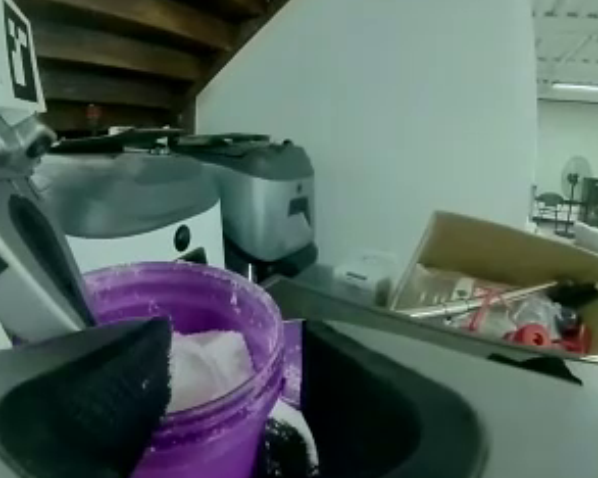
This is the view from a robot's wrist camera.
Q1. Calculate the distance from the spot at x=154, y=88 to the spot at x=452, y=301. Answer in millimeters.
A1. 1812mm

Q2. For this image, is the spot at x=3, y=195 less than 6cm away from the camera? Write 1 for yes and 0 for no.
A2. 0

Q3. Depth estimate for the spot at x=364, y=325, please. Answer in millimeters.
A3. 499mm

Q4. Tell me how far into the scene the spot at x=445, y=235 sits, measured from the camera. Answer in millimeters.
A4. 881mm

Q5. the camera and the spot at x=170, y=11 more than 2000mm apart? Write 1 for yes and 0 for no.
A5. 0

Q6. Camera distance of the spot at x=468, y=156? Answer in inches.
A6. 48.4in

